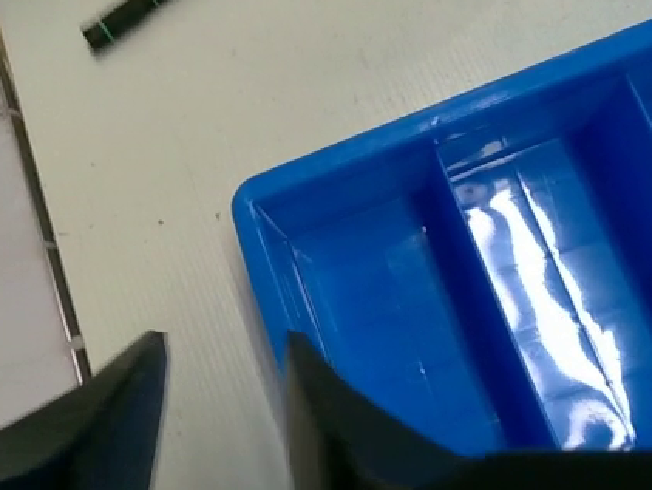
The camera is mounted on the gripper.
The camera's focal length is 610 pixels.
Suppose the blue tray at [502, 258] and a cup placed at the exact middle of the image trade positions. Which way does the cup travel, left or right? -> right
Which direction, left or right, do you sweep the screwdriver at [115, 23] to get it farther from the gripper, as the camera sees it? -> left
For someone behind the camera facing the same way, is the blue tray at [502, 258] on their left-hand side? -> no
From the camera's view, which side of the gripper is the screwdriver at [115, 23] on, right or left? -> left
